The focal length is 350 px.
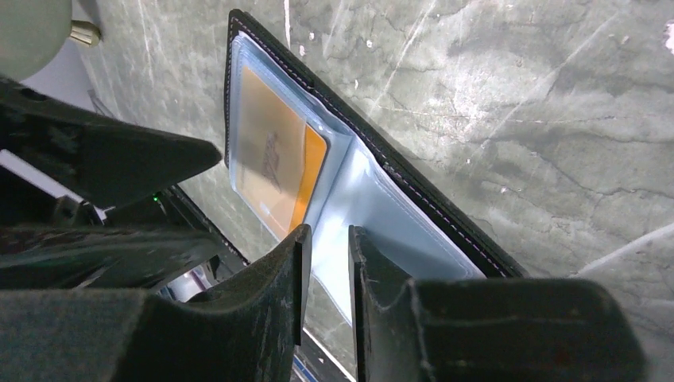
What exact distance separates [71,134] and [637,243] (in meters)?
0.205

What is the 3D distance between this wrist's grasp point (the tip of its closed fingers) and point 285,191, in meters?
0.033

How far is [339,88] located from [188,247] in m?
0.084

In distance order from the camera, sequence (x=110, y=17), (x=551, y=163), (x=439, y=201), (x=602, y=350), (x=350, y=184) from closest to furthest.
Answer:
1. (x=602, y=350)
2. (x=551, y=163)
3. (x=439, y=201)
4. (x=350, y=184)
5. (x=110, y=17)

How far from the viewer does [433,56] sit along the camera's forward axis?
96 millimetres

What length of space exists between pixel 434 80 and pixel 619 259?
6.5 centimetres

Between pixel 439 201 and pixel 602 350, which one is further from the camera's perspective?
pixel 439 201

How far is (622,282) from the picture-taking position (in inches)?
3.29

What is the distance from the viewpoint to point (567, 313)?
3.3 cm

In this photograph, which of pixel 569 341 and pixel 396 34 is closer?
pixel 569 341

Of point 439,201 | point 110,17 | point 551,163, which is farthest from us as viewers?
point 110,17

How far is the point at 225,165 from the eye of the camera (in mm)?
248

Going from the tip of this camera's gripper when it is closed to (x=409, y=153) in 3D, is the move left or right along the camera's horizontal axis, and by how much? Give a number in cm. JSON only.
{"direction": "right", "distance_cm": 2.8}

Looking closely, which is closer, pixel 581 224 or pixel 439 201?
pixel 581 224

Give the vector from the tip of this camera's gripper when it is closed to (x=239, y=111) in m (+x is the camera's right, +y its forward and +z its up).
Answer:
(-0.046, 0.021, 0.057)

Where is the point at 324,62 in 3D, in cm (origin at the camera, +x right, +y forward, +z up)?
(-0.7, 13.0, 4.8)

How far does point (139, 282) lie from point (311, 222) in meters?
0.076

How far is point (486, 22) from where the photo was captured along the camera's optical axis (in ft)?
0.272

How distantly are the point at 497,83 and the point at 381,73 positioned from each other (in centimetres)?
3.8

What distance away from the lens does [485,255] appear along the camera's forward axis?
10.6 centimetres

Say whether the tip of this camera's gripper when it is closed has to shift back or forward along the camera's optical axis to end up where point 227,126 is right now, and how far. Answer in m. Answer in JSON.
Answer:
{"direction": "forward", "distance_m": 0.045}

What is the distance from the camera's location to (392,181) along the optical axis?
12.0cm

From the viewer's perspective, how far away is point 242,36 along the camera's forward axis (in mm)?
153

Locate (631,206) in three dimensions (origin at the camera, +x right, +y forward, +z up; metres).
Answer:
(0.064, 0.076, -0.004)

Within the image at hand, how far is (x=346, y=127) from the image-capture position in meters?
0.127

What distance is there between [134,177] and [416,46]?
0.152 metres

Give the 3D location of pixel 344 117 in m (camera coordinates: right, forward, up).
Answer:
(0.000, 0.128, 0.027)
